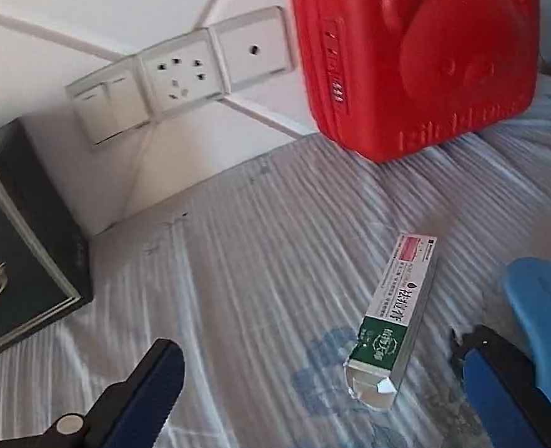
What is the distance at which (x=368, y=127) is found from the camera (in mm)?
360

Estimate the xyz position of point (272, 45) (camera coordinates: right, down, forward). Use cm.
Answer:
(-0.8, -20.2, 40.4)

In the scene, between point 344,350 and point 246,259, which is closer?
point 344,350

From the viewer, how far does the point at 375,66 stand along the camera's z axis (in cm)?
31.6

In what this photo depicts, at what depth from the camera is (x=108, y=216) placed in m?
0.436

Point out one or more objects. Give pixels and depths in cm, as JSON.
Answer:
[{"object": "red bear-faced case", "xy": [415, 29], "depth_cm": 29.6}]

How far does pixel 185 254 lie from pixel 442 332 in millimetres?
248

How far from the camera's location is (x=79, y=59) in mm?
331

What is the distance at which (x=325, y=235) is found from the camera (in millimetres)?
351

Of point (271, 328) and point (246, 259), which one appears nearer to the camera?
point (271, 328)

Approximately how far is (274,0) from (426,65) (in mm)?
188

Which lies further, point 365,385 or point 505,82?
point 505,82

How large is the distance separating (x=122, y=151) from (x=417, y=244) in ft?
1.057

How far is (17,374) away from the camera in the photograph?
29.9 cm

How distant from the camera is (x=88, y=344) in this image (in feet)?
1.023

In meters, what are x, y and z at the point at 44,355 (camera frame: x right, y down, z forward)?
(-0.231, 0.124, 0.311)

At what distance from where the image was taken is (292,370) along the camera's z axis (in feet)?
0.841

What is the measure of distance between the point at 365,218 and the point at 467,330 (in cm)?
14.8
